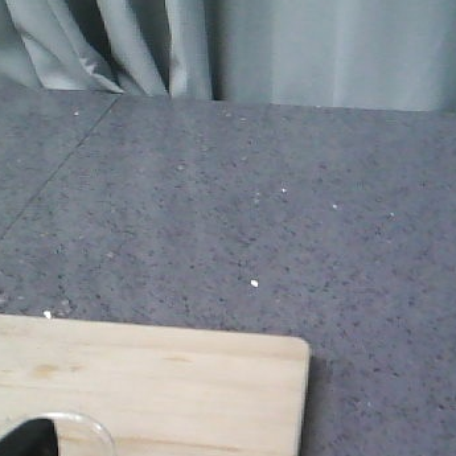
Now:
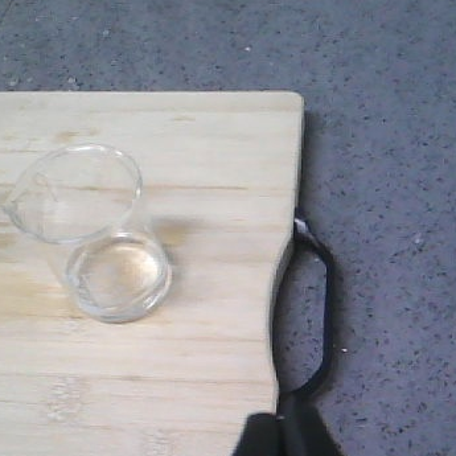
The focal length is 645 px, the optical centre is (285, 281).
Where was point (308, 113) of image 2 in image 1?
[314, 358]
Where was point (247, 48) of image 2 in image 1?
[254, 282]
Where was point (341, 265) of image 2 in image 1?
out of view
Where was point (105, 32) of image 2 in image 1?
[109, 254]
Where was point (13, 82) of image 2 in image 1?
[3, 299]
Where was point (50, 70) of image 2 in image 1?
[45, 290]
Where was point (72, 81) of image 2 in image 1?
[65, 302]
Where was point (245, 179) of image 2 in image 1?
[239, 437]
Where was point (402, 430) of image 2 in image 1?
out of view
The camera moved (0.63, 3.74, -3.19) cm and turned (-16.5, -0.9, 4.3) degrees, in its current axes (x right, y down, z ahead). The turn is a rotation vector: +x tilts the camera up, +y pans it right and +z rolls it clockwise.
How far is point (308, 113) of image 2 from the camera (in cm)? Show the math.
Match in image 1: (314, 358)
Lens distortion: small
Without the rotation = (314, 358) rotated by (16.5, 0.9, -4.3) degrees = (323, 168)
Disparity in y = 168 - 113 = 55 px
Pixels from centre = 168 - 281 = -113 px
Depth = (focal length * move down - pixels from centre * move ahead) / disparity = (645 * 3.74 - (-113) * (-3.19)) / 55 = (2412.3 - 360.47) / 55 = 2051.83 / 55 = 37.3 cm
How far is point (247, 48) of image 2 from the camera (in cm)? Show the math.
Match in image 1: (254, 282)
Lens distortion: small
Without the rotation = (254, 282) rotated by (16.5, 0.9, -4.3) degrees = (256, 93)
Disparity in y = 93 - 48 = 45 px
Pixels from centre = 93 - 281 = -188 px
Depth = (focal length * move down - pixels from centre * move ahead) / disparity = (645 * 3.74 - (-188) * (-3.19)) / 45 = (2412.3 - 599.72) / 45 = 1812.58 / 45 = 40.3 cm
